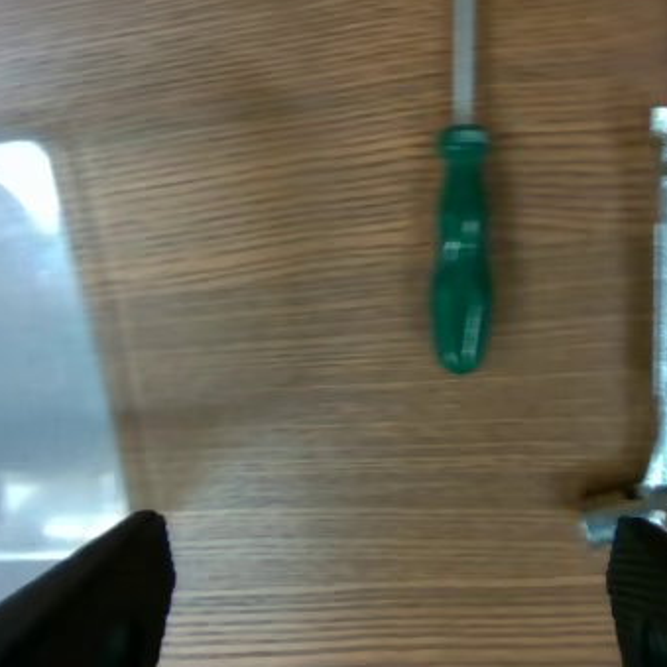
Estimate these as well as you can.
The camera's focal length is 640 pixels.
**Question:** Tap the green screwdriver located at <461, 276> on its right side, camera view. Does the green screwdriver located at <461, 276> end up closer or farther, relative to the wrench located at <662, 502>?
**Answer:** farther

**Question:** In a horizontally flipped copy of this image, which side of the wrench located at <662, 502> would the green screwdriver located at <461, 276> be on, right or left?
**Answer:** right

